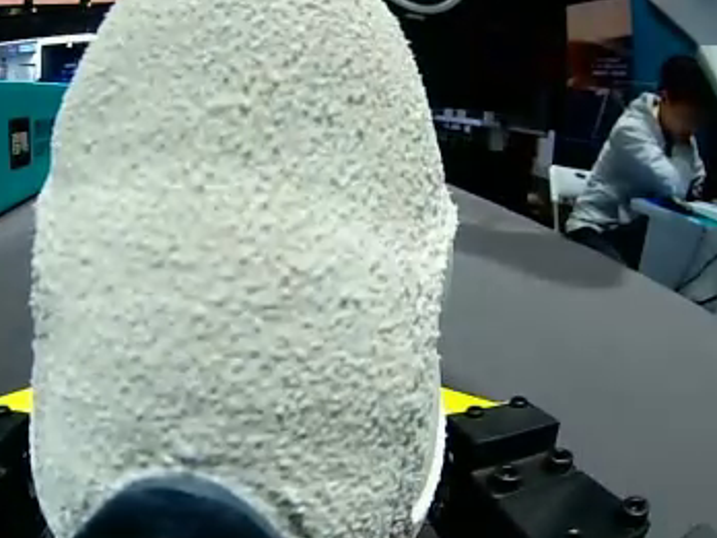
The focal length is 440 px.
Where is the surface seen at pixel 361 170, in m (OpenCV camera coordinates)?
(0.001, -0.013, 0.056)

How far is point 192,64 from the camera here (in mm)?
49

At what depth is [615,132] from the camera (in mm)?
1233

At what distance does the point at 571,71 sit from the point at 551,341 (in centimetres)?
476.4

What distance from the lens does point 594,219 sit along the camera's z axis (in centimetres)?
141.7

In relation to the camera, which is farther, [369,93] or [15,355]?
[15,355]

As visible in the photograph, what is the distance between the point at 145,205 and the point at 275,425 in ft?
0.10

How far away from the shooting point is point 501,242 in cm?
41.6

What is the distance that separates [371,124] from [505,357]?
186 millimetres

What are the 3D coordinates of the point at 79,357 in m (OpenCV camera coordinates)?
(-0.035, 0.012, 0.047)

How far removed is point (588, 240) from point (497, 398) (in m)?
1.43

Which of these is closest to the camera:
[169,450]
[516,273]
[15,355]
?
[169,450]

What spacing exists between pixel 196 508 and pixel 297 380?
0.02m

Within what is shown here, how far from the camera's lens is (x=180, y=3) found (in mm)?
48

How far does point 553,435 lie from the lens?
0.08 meters

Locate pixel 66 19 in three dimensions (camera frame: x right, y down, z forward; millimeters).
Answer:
(-3435, -3066, 3803)

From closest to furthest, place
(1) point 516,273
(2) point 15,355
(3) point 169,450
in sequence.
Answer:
(3) point 169,450, (2) point 15,355, (1) point 516,273

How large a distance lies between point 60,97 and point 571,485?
2.085 ft

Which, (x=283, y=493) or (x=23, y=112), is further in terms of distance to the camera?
(x=23, y=112)

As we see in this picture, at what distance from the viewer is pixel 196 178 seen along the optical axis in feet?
0.16

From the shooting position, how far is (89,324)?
47mm

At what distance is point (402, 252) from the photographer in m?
0.06

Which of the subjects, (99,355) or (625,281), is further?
(625,281)
